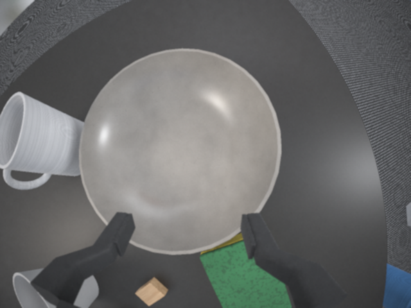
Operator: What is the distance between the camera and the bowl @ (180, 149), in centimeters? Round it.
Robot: 19 centimeters.
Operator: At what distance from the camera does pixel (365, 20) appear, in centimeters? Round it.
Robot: 95 centimeters.
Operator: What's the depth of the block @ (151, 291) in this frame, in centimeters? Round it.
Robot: 16 centimeters.
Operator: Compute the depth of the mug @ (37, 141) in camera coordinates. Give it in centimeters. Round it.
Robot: 12 centimeters.
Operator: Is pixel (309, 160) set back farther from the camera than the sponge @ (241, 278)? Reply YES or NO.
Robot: YES.
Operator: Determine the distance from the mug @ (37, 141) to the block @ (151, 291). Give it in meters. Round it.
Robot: 0.19 meters.
